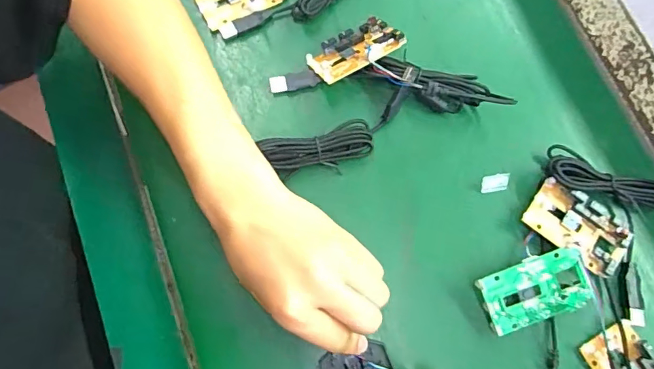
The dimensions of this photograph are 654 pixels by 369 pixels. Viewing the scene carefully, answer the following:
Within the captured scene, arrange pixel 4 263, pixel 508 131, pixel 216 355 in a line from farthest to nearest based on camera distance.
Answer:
pixel 508 131
pixel 216 355
pixel 4 263

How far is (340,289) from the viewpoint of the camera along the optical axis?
0.282 metres

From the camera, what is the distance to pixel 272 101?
1.270 ft

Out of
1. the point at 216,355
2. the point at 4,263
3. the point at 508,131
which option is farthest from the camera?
the point at 508,131

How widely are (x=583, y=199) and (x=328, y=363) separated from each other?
235mm

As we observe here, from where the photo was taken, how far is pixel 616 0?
42.5 cm

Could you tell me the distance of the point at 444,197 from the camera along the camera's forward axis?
0.373 metres

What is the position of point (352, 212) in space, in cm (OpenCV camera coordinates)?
(2.1, 2.3, 36.4)

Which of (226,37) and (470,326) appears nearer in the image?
(470,326)

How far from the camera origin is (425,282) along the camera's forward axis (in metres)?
0.353

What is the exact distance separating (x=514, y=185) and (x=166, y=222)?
286 millimetres

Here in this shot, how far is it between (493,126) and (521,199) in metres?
0.065

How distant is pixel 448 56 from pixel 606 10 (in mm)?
158

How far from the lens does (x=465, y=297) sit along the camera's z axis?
35.3 centimetres

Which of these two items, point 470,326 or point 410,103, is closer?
point 470,326

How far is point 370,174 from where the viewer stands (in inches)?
14.78

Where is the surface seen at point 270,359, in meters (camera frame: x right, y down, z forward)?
(-0.043, 0.131, 0.339)

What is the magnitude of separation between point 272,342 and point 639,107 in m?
0.373

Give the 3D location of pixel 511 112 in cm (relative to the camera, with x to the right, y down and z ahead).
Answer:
(16.0, -6.2, 39.2)

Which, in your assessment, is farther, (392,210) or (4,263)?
(392,210)

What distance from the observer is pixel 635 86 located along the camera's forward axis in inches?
15.89

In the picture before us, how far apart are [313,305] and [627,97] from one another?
0.338 metres

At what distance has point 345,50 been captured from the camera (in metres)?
0.385
